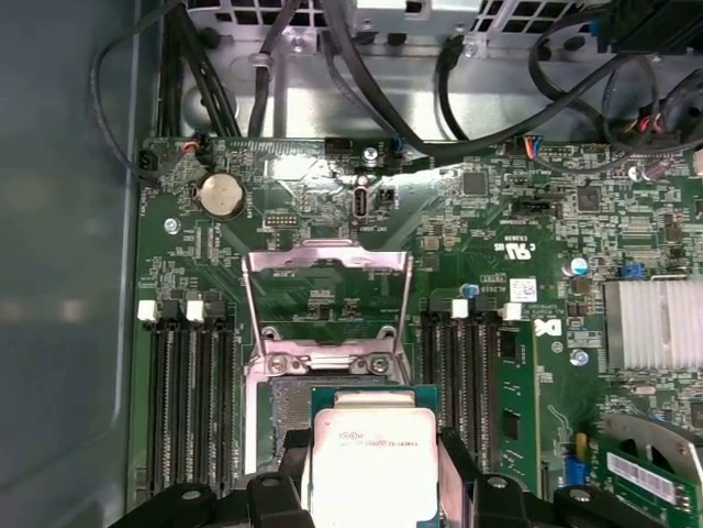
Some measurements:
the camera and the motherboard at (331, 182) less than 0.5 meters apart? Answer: yes
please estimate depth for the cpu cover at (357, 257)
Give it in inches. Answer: about 8.2 inches
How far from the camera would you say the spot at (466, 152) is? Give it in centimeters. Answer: about 20.9 centimeters
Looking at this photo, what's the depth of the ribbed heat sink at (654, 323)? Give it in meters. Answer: about 0.200 meters
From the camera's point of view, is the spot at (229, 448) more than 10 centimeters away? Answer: yes
